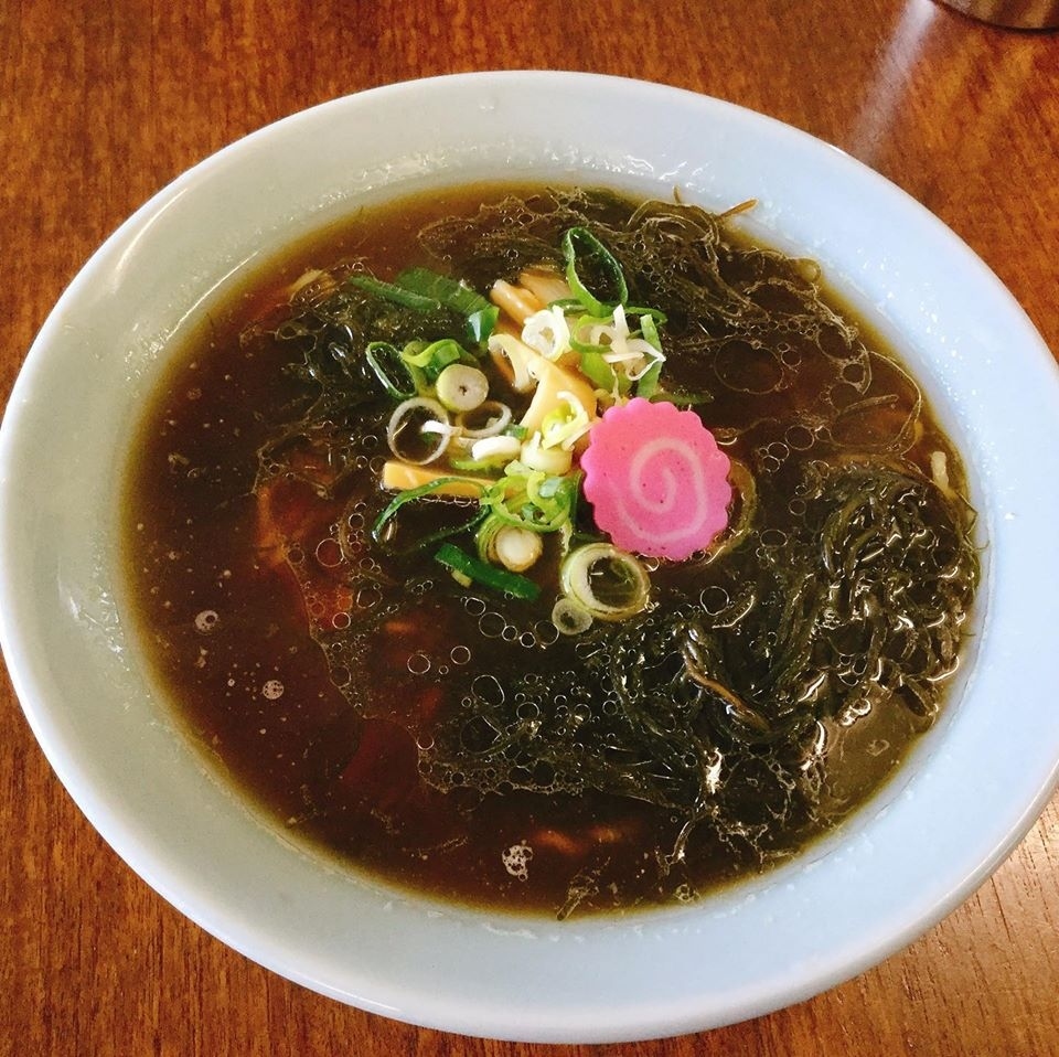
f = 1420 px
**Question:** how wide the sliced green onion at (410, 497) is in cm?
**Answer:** About 1.2 cm.

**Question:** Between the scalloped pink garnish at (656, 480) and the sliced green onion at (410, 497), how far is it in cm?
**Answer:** About 5.0 cm.

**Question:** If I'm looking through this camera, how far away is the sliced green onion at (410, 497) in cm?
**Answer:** About 28.6 cm.

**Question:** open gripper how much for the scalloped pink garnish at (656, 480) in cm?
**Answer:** About 3.3 cm.

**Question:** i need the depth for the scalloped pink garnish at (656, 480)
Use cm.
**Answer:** About 28.0 cm.

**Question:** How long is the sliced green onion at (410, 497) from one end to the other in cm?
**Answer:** About 2.3 cm.

